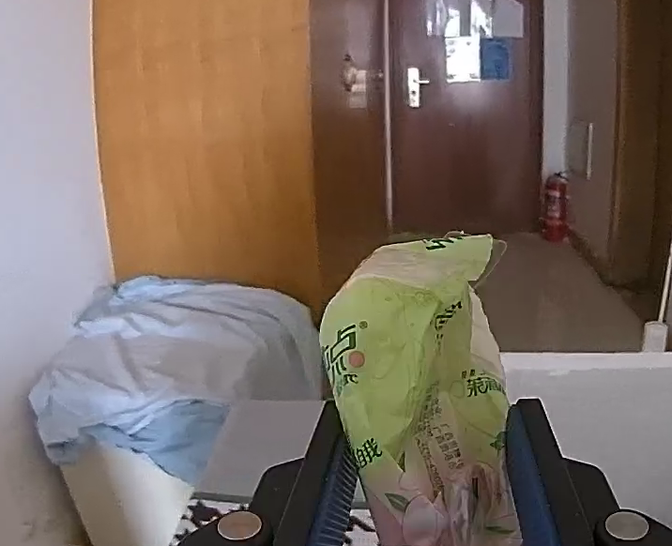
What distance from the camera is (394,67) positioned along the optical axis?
3.600m

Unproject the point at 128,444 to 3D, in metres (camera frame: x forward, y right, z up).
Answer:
(1.042, -0.413, -0.328)

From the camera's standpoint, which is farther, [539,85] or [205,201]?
[539,85]

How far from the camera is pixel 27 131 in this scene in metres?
1.117

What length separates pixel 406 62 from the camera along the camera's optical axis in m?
3.580

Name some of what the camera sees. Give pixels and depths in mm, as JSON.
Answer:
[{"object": "limp green tissue pack", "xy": [427, 412], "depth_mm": 105}]

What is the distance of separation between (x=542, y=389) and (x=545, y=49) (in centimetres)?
371.5

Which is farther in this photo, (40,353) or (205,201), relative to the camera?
(205,201)

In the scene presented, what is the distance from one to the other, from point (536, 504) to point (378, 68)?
3257mm

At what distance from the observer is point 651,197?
2516 millimetres

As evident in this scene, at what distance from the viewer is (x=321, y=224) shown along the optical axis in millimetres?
1481

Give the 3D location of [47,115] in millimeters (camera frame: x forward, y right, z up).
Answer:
(1183, -678, 351)

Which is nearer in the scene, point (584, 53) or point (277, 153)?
point (277, 153)

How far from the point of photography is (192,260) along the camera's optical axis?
1486mm

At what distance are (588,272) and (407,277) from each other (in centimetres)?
320.8

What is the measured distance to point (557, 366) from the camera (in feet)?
0.866

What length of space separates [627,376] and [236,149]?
1.236 metres

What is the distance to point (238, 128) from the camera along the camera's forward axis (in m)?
1.356
